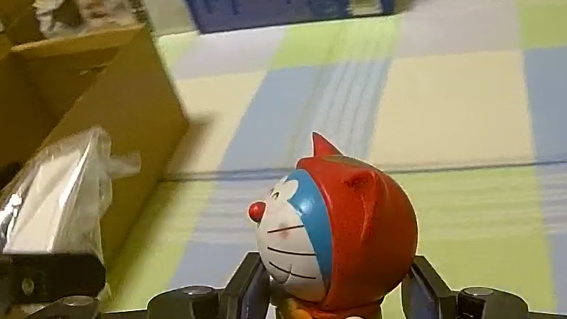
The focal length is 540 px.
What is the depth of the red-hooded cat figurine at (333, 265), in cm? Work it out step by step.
Real size ≈ 3.5 cm
Endpoints: (272, 279), (416, 247)
Size in the image = √((416 - 272)² + (279 - 247)²) = 148 px
Depth = focal length · real size / size in the image = 540 · 3.5 / 148 = 12.8 cm
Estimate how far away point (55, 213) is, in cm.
18.8
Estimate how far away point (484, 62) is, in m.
0.55
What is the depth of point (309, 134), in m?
0.53
